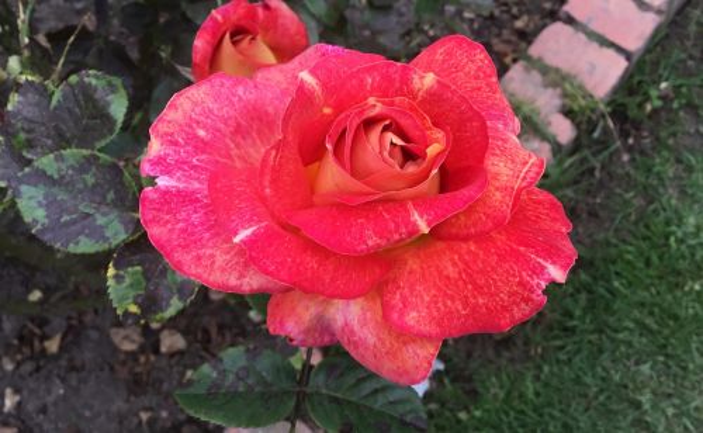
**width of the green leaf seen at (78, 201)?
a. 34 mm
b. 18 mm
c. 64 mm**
a. 34 mm

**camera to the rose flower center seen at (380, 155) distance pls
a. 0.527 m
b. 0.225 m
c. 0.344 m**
c. 0.344 m

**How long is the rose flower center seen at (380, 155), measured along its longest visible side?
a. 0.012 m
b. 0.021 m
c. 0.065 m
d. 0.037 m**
d. 0.037 m

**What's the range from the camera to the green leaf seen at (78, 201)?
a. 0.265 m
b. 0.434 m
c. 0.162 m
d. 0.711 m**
b. 0.434 m

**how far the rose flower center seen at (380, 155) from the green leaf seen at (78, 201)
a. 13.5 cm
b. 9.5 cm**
a. 13.5 cm

